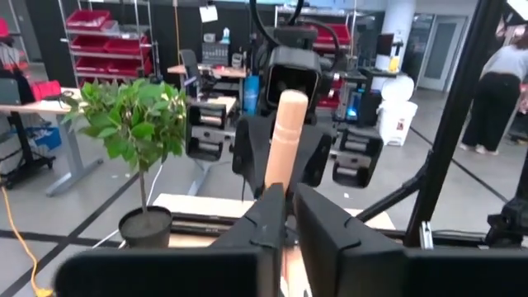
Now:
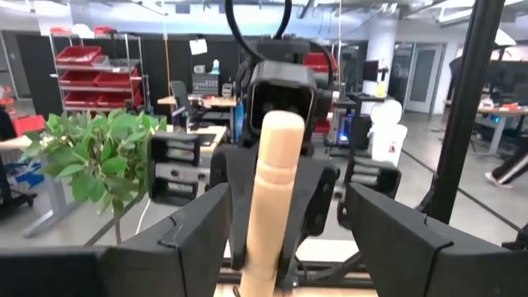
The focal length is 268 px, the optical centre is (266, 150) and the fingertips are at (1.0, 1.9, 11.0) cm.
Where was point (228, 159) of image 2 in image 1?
[250, 124]
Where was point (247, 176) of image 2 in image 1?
[264, 137]
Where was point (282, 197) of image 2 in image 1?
[290, 149]
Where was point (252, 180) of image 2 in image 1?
[269, 139]
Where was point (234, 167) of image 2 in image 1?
[255, 130]
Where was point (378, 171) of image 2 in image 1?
[367, 139]
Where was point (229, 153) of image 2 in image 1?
[251, 119]
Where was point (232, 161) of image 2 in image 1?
[253, 126]
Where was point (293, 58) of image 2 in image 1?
[303, 42]
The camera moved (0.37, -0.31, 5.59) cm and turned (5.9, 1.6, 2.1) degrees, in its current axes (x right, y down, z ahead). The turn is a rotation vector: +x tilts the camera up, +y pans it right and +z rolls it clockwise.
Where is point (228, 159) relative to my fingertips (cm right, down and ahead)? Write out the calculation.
In image 1: (250, 124)
Lens distortion: small
With the camera's turn undone = (250, 124) rotated by (-5.9, -1.6, -2.1) degrees = (242, 152)
Parallax in x = 242 - 228 = 14 px
Pixels from centre = 242 - 266 = -24 px
Depth = (focal length * move right - pixels from centre * move ahead) / parallax = (268 * 0.37 - (-24) * 5.59) / 14 = (99.16 - (-134.16)) / 14 = 233.32 / 14 = 16.7 cm
Right of the camera = (x - centre x) * depth / focal length = (228 - 266) * 16.7 / 268 = -2.4 cm
Down from the camera = (y - centre y) * depth / focal length = (159 - 150) * 16.7 / 268 = 0.6 cm
From the fingertips = (right, down, depth) - fingertips = (-2.4, 0.6, 16.7) - (1.0, 1.9, 11.0) = (-3.4, -1.3, 5.7) cm
Is that point where the fingertips would close? no
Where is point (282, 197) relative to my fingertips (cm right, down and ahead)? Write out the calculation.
In image 1: (290, 149)
Lens distortion: small
With the camera's turn undone = (290, 149) rotated by (-5.9, -1.6, -2.1) degrees = (283, 176)
Parallax in y = 176 - 197 = -21 px
Pixels from centre = 176 - 150 = 26 px
Depth = (focal length * move down - pixels from centre * move ahead) / parallax = (268 * (-0.31) - 26 * 5.59) / (-21) = (-83.08 - 145.34) / (-21) = -228.42 / (-21) = 10.9 cm
Right of the camera = (x - centre x) * depth / focal length = (282 - 266) * 10.9 / 268 = 0.7 cm
Down from the camera = (y - centre y) * depth / focal length = (197 - 150) * 10.9 / 268 = 1.9 cm
From the fingertips = (right, down, depth) - fingertips = (0.7, 1.9, 10.9) - (1.0, 1.9, 11.0) = (-0.3, 0.0, -0.1) cm
Is that point where the fingertips would close? yes
